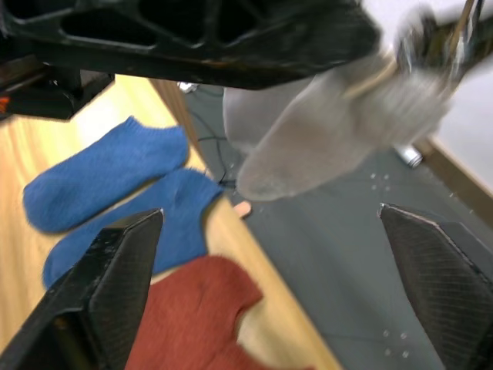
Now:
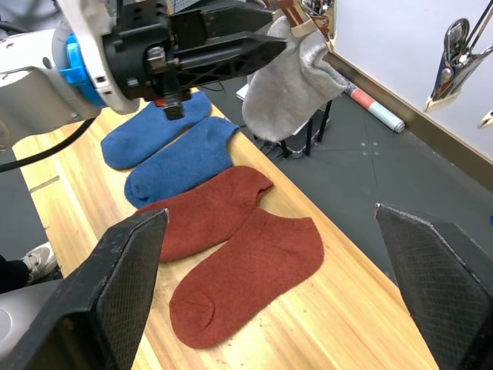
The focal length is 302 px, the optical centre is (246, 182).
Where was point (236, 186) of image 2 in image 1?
[206, 291]
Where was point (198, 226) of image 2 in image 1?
[139, 355]
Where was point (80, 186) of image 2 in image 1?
out of view
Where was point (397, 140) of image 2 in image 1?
[410, 176]
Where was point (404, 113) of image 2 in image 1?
[424, 147]
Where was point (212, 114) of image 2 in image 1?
[189, 163]
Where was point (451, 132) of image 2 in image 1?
[473, 176]
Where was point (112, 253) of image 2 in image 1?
on the gripper
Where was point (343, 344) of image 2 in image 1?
out of view
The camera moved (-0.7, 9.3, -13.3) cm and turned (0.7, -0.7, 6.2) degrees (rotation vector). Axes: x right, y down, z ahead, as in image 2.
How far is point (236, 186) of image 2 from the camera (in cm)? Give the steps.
Match in image 1: (206, 291)
Lens distortion: small
Without the rotation = (206, 291) rotated by (-0.7, 0.7, -6.2) degrees = (222, 299)
Shift in y = 299 - 186 = 113 px
Pixels from centre = 299 - 182 = 117 px
Depth = (focal length * move down - pixels from centre * move ahead) / shift = (302 * 9.3 - 117 * (-13.3)) / 113 = (2808.6 - (-1556.1)) / 113 = 4364.7 / 113 = 38.6 cm
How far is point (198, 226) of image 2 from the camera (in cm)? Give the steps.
Match in image 1: (139, 355)
Lens distortion: small
Without the rotation = (139, 355) rotated by (-0.7, 0.7, -6.2) degrees = (162, 370)
Shift in y = 370 - 226 = 144 px
Pixels from centre = 370 - 182 = 188 px
Depth = (focal length * move down - pixels from centre * move ahead) / shift = (302 * 9.3 - 188 * (-13.3)) / 144 = (2808.6 - (-2500.4)) / 144 = 5309 / 144 = 36.9 cm
